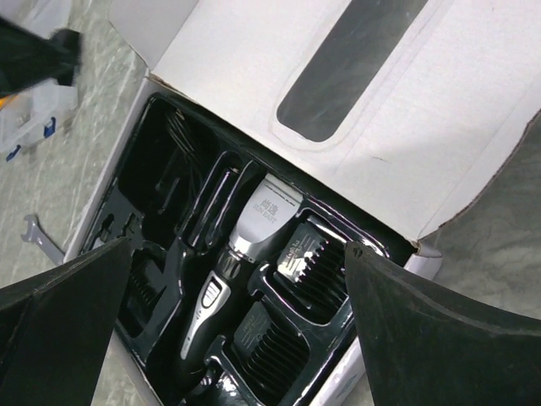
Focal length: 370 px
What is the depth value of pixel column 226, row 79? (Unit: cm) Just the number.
26.7

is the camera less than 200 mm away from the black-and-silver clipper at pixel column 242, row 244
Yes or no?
no

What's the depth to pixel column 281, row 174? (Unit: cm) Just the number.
23.4

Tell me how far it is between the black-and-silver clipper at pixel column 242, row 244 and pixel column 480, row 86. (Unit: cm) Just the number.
16.0

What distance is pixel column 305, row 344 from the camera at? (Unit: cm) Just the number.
20.8

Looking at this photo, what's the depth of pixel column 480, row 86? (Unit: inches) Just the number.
6.8

